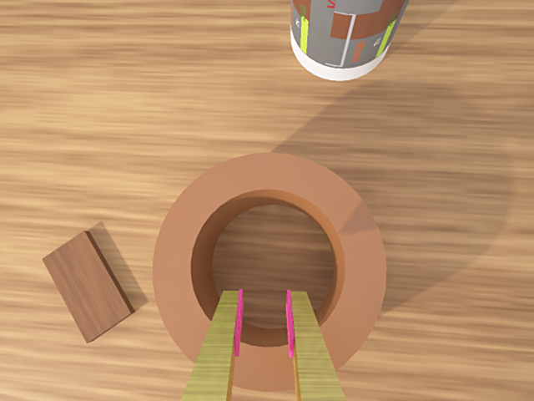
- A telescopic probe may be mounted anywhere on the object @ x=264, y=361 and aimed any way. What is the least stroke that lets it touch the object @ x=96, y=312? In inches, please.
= 1.3
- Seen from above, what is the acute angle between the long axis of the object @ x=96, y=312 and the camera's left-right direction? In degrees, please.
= 56
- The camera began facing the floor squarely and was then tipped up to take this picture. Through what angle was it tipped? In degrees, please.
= 11
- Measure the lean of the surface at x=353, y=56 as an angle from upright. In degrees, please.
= 0
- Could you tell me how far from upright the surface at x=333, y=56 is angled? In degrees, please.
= 0
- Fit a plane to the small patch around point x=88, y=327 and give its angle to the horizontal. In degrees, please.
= 0
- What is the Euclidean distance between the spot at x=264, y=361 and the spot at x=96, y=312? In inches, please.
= 4.5
